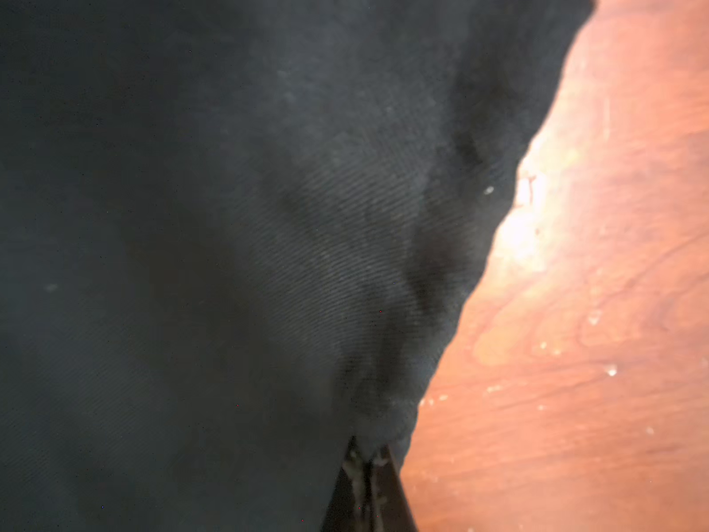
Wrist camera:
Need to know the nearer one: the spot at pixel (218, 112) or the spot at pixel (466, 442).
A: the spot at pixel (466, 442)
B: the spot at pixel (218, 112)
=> B
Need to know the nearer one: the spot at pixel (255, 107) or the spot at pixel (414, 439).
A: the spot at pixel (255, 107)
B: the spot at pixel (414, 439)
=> A
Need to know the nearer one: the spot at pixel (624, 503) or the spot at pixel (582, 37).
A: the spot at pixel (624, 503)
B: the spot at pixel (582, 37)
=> B
